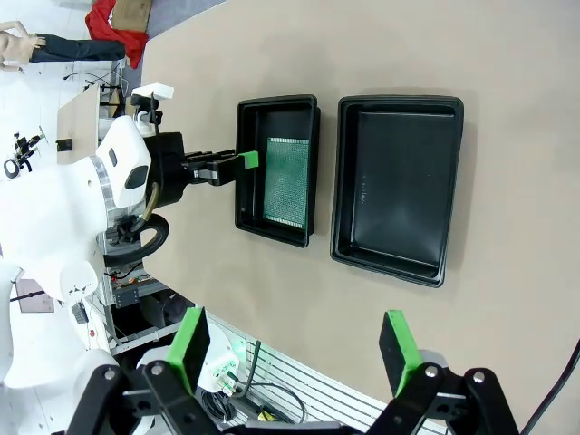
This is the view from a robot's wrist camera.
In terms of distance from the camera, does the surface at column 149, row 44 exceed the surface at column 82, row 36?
No.
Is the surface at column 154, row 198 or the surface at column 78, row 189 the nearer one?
The surface at column 78, row 189.
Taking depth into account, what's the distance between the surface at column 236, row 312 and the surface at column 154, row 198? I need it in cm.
31.2 cm.
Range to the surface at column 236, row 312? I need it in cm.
56.8 cm.
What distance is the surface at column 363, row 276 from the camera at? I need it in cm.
39.5 cm.
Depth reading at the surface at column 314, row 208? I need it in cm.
42.1 cm.
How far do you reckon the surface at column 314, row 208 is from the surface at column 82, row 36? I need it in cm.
340.3 cm.
